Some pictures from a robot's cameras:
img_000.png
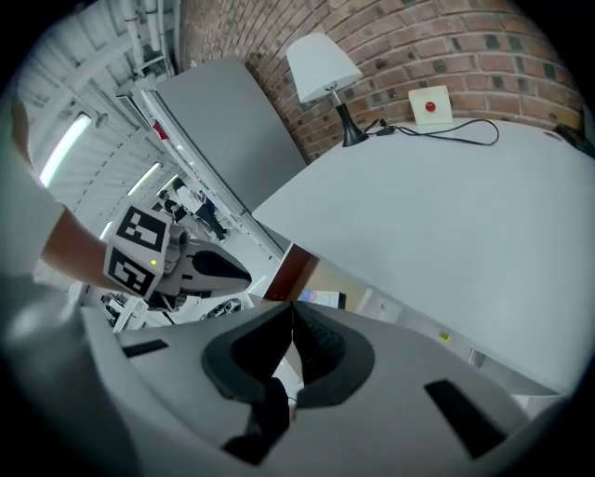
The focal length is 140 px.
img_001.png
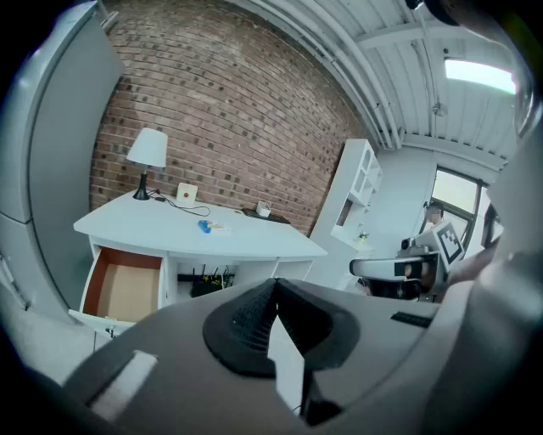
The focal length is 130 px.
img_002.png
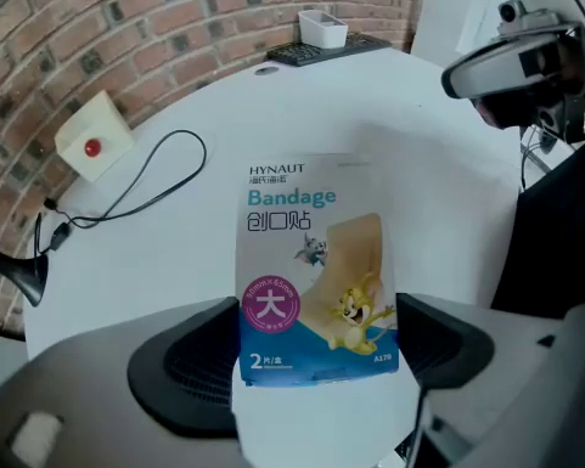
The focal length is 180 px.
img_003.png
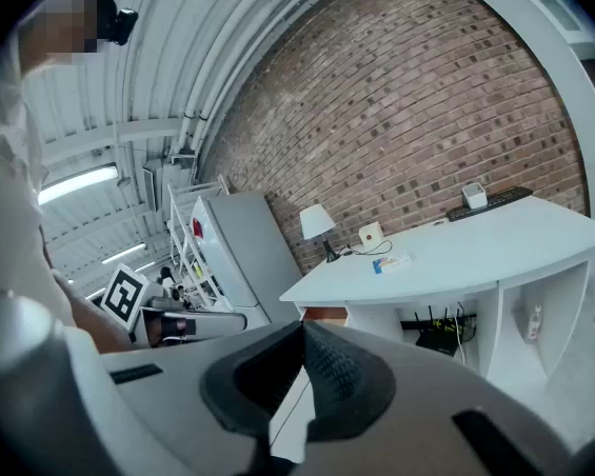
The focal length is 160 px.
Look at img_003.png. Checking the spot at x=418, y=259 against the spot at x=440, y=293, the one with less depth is the spot at x=440, y=293.
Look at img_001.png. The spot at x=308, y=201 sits 1.45m from the camera.
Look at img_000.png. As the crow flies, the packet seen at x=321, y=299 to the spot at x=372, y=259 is 0.31m.
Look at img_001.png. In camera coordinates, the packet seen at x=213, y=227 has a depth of 0.54m.
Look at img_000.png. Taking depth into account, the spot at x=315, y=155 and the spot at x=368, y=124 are 0.43m apart.
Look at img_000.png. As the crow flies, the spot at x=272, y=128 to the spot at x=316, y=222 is 0.79m.
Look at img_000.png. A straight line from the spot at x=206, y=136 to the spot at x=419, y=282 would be 0.87m long.
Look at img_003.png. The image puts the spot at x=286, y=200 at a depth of 1.36m.
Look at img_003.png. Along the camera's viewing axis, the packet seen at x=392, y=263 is 0.50m out.
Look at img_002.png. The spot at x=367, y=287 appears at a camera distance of 0.09m.
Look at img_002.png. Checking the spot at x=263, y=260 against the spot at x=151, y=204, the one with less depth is the spot at x=263, y=260.
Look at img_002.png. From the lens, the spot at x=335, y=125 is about 0.22m away.
